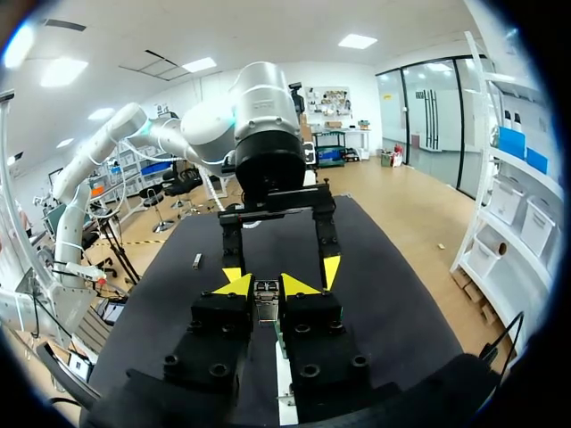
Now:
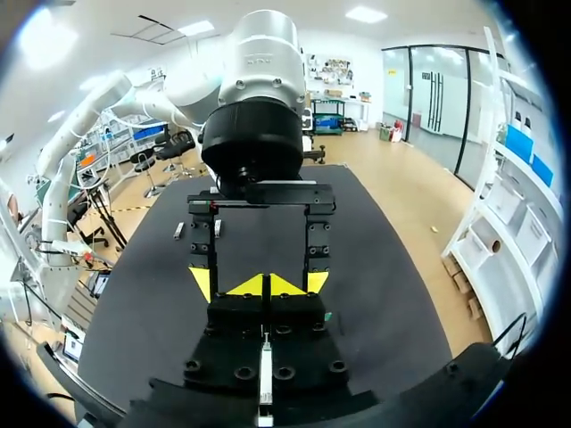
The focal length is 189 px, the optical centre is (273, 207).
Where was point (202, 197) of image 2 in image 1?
moved
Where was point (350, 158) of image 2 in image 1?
[353, 187]
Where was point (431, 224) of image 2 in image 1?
[437, 241]
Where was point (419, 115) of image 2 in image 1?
[417, 135]
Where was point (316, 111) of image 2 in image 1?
[318, 144]
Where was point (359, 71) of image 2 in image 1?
[356, 100]
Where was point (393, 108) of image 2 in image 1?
[392, 132]
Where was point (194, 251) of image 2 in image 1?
moved
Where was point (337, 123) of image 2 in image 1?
[339, 154]
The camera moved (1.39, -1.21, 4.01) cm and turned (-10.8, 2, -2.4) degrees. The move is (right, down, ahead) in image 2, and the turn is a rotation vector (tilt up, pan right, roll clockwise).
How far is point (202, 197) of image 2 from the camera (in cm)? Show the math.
Match in image 1: it moved, so can't triangulate
Depth by eye ≈ 17.3 cm
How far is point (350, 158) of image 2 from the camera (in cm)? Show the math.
Match in image 1: (353, 187)
Lens distortion: too large to triangulate
Depth by eye ≈ 249.7 cm
